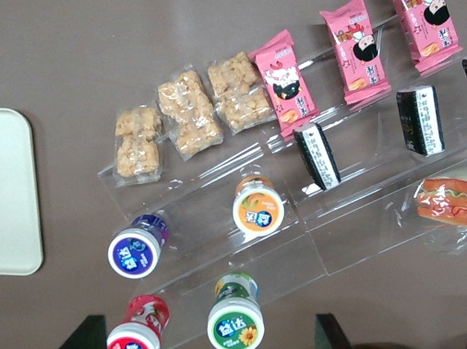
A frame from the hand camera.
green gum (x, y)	x=237, y=321
